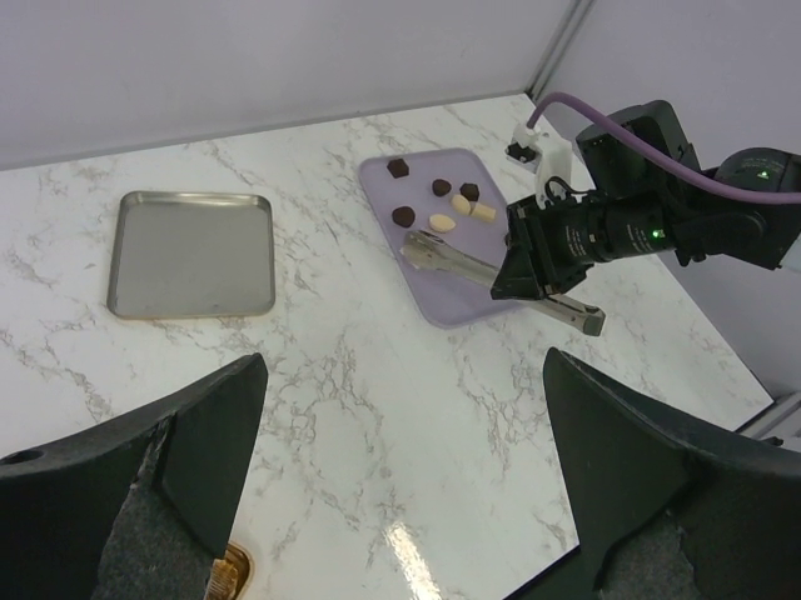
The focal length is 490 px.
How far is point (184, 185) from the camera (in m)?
0.66
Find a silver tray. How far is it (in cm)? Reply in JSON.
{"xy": [193, 255], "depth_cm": 61.3}
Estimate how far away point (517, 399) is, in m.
0.63
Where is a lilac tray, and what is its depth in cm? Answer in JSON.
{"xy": [452, 300], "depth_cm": 67.6}
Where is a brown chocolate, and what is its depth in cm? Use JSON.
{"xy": [404, 213], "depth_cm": 71.4}
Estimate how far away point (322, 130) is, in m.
0.78
